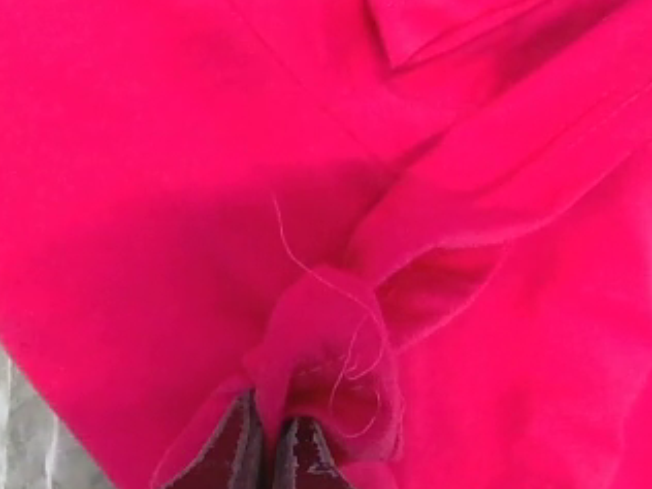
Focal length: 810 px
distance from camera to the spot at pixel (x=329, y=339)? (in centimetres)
approximately 14.1 cm
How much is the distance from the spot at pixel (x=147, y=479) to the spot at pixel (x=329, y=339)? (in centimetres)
approximately 8.6 cm
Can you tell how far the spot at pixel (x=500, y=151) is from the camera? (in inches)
approximately 8.0 in
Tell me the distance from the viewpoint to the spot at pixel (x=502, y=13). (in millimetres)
approximately 211 mm
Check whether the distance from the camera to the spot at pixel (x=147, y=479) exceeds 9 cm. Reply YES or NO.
YES
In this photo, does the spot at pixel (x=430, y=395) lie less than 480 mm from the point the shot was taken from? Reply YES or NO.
YES
